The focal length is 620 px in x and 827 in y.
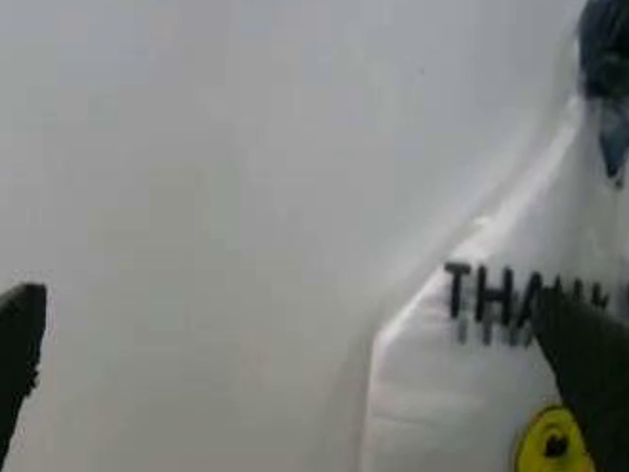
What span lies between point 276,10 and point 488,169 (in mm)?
177

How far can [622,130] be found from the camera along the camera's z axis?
1.498 feet

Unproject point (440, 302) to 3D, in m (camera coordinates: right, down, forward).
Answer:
(0.088, 0.037, 0.451)

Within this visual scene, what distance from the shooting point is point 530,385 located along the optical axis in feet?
1.50

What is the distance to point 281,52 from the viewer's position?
1.451 feet

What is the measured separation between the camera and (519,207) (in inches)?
18.05

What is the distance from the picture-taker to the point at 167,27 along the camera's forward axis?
42.6 centimetres

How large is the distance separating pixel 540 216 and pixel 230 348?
23.2 cm

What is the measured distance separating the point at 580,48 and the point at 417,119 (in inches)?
4.68

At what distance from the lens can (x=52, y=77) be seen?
0.42 m

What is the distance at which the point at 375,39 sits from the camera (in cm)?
45.3

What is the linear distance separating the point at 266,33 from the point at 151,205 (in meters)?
0.12

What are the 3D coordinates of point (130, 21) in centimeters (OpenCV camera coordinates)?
(-12.6, -11.0, 42.1)

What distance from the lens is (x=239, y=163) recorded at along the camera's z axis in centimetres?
44.5

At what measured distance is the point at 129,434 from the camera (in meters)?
0.45

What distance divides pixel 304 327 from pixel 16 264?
8.49 inches

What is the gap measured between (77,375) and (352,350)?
0.687 ft

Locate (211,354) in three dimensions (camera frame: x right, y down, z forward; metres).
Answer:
(-0.078, 0.067, 0.458)
